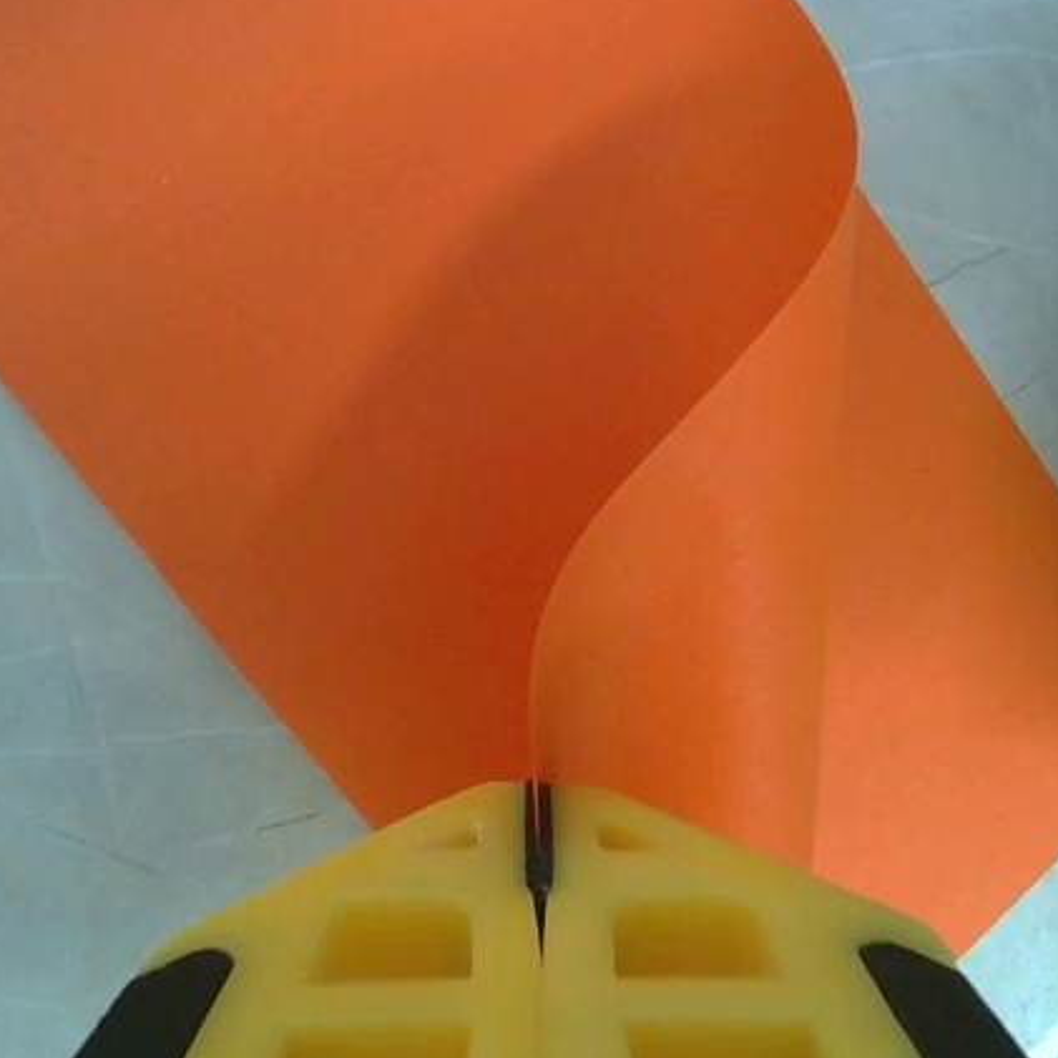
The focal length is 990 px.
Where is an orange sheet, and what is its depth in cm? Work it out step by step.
Location: (400, 219)
Edges: (160, 567), (811, 28)
Size in pixels = √((811 - 160)² + (567 - 28)²) = 845 px
True size ≈ 10.1 cm
Depth = focal length × true size / size in pixels = 990 × 10.1 / 845 = 11.8 cm
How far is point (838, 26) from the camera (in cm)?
12.4
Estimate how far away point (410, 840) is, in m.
0.078
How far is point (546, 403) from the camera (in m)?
0.116
